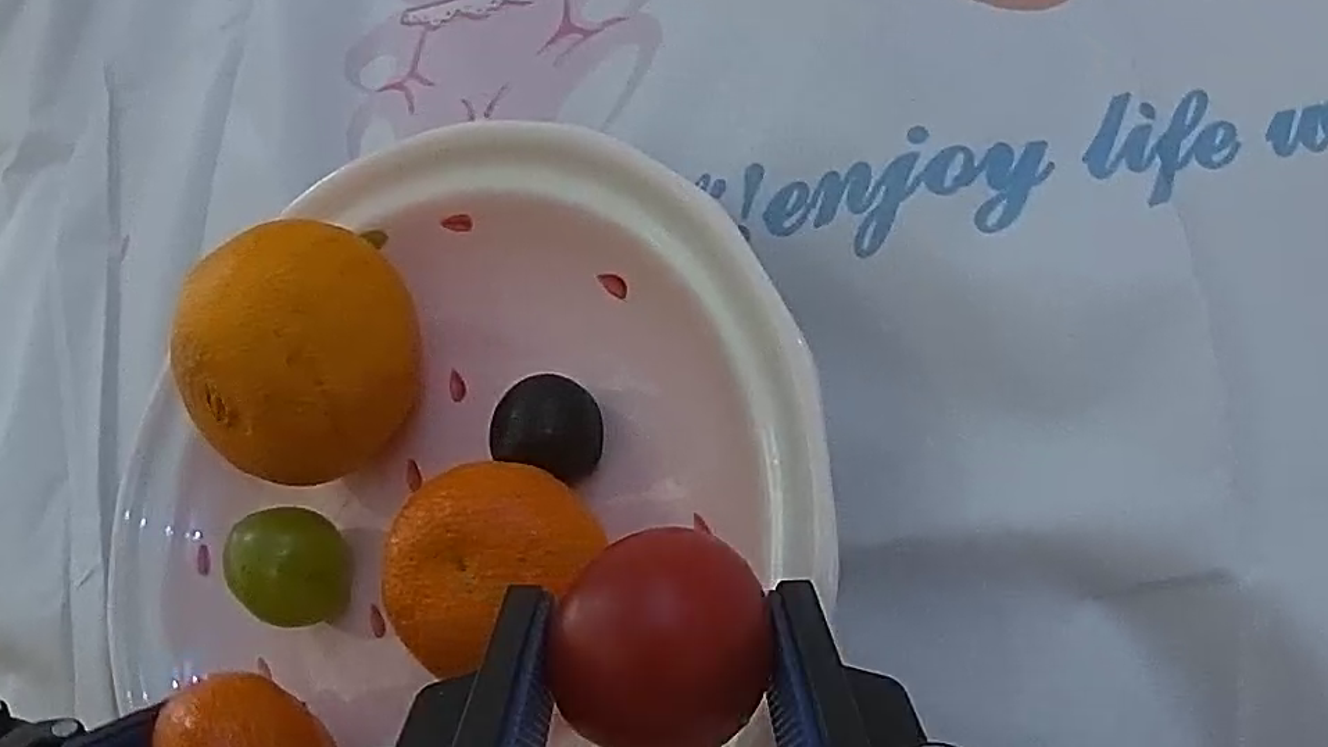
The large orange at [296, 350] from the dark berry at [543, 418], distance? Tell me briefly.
Close to 54 mm.
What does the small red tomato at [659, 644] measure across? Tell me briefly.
28 mm
